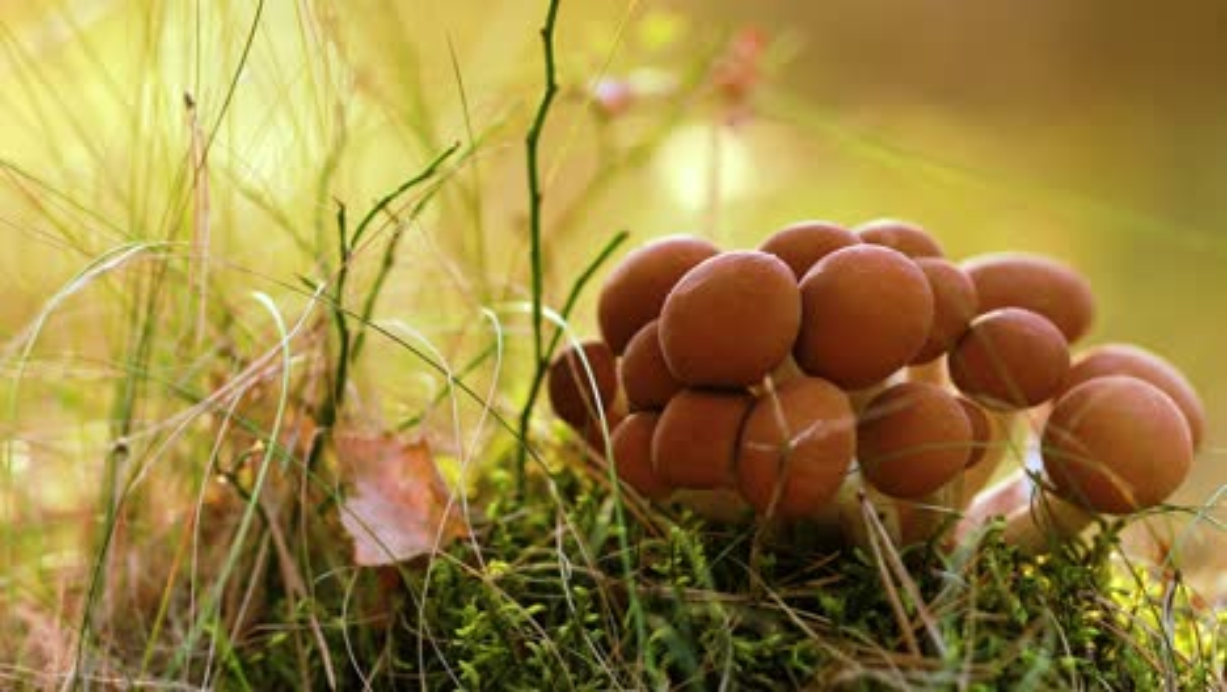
Query: Distance of the honey agaric mushroom located at [1097, 462] from the lens?
Result: Maybe 28.3 cm.
Query: Find the distance between the dry brown leaf located at [394, 499] and the camera.
Result: Around 31.7 cm.
Query: Tell me the distance between the camera and the mushroom cluster.
Result: About 27.7 cm.
Query: Give me the depth of pixel [808, 315].
Result: I'd estimate 27.8 cm.
Query: Say how far the dry brown leaf located at [394, 499] is from the mushroom cluster located at [869, 378].
Result: approx 8.2 cm
Query: How far off is pixel [756, 279] from whoever took this picture?
Result: The camera is 27.3 cm from pixel [756, 279].
Query: Not the pixel distance, the real one: how far is the honey agaric mushroom located at [1097, 462] from pixel [958, 302]?
Result: Looks like 3.0 cm.
